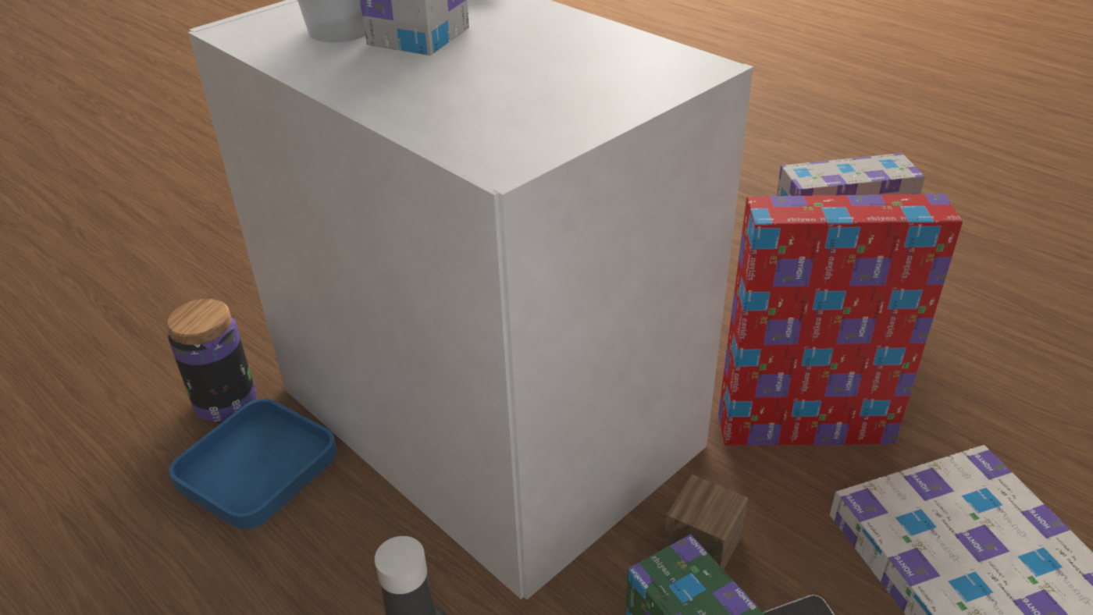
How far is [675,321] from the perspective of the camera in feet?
2.78

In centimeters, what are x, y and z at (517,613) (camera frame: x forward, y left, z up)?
(86.4, 2.8, -29.0)

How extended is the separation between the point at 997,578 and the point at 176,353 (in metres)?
0.87

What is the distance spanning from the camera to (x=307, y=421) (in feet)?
3.42

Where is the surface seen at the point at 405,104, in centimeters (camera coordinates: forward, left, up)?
(71.0, 11.0, 15.7)

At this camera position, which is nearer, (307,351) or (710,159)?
(710,159)

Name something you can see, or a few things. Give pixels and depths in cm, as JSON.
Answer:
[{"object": "tray", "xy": [253, 463], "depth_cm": 101.9}, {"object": "box", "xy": [832, 315], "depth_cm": 91.1}]

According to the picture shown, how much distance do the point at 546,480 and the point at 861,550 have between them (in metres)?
0.34

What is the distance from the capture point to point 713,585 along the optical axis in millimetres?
775

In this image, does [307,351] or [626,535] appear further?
[307,351]

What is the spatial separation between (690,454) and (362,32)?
553 mm

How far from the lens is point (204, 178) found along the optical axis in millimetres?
1533

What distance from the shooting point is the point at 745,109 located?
0.77 metres

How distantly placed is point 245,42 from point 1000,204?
1.14m

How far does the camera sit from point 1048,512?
897 mm

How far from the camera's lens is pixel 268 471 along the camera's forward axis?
1.01m

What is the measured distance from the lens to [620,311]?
0.77 m

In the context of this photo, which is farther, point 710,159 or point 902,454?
point 902,454
